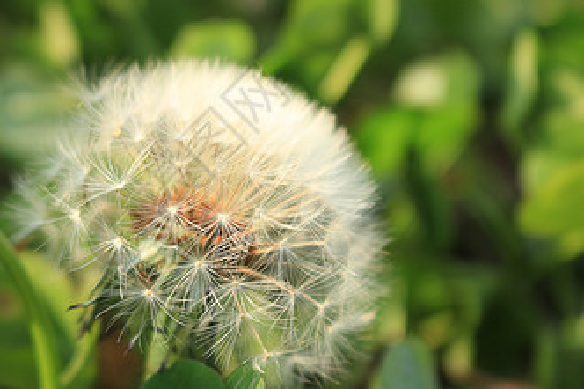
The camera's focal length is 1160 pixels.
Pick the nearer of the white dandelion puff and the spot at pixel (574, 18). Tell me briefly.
The white dandelion puff, it seems.
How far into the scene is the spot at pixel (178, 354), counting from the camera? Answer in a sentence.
The camera is 0.127m from the spot at pixel (178, 354).
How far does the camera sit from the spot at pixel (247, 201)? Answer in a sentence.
Its depth is about 0.126m.
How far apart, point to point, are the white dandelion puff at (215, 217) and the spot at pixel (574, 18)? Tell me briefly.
Looks like 0.091m.
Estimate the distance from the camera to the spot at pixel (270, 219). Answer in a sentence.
Its depth is about 0.126m.
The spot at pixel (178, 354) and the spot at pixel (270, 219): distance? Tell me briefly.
Looks like 0.018m.
